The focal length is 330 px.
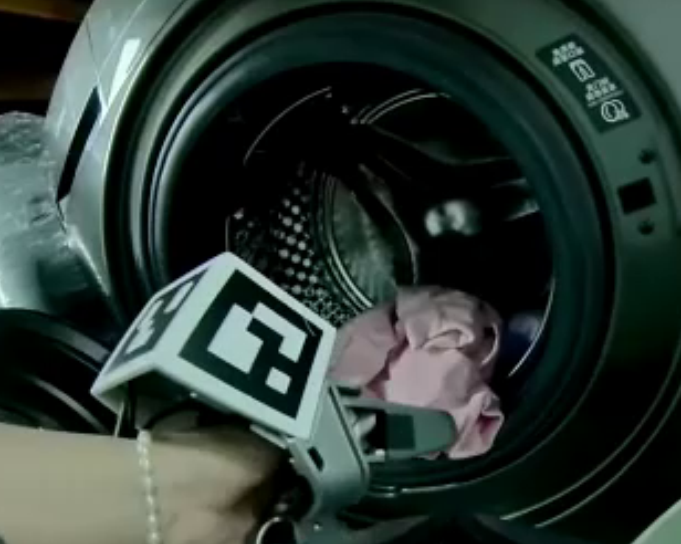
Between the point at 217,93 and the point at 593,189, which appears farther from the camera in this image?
the point at 217,93

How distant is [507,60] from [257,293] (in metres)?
0.170

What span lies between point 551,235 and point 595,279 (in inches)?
1.50

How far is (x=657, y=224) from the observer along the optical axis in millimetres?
130

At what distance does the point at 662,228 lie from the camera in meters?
0.130

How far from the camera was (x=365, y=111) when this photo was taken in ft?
2.077

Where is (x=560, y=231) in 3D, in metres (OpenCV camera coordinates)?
(0.120, -0.029, 0.162)

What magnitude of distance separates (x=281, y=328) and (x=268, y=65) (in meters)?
0.172

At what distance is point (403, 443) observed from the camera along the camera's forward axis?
17.3 centimetres

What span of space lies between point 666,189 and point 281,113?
0.302 m

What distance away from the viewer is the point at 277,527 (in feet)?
0.415

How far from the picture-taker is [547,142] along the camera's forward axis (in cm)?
15.5

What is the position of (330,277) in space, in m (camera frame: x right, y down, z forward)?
(-0.021, 0.011, 0.739)

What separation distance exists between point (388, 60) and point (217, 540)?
0.249m

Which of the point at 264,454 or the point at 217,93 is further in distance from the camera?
the point at 217,93

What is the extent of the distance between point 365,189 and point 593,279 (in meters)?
0.551

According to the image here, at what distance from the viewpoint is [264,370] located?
0.454 ft

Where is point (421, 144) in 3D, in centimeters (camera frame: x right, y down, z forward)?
(13.5, -23.5, 60.2)

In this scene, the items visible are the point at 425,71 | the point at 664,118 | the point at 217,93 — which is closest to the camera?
the point at 664,118

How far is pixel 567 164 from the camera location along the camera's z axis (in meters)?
0.153

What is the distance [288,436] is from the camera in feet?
0.423

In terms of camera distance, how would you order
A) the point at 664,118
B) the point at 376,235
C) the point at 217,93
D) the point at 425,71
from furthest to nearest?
the point at 376,235
the point at 217,93
the point at 425,71
the point at 664,118

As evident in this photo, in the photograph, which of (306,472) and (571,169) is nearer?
(306,472)
